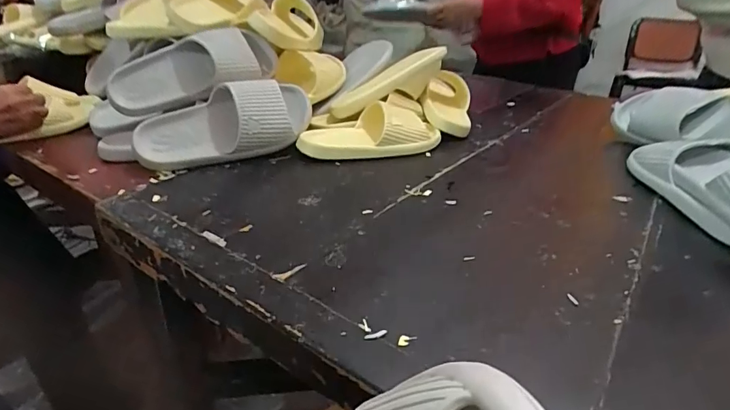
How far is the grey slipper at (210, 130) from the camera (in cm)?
69.7
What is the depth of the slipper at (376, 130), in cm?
76.9
